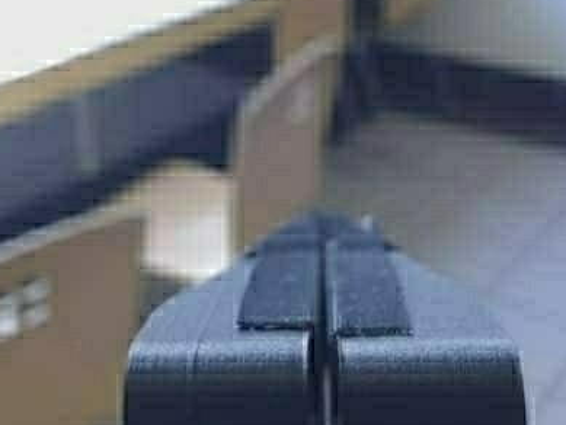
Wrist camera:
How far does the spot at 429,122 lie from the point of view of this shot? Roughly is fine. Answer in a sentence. The photo places the spot at 429,122 at a depth of 3.1 meters.
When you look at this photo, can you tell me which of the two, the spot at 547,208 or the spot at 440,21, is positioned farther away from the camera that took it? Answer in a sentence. Between the spot at 547,208 and the spot at 440,21, the greater distance from the camera belongs to the spot at 440,21.
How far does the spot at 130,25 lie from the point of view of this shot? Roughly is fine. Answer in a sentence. The spot at 130,25 is at a depth of 2.0 meters.
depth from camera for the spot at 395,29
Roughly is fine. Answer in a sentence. In this image, the depth of the spot at 395,29 is roughly 3.3 meters.
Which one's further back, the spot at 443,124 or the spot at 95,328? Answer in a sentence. In this photo, of the spot at 443,124 and the spot at 95,328, the more distant one is the spot at 443,124.
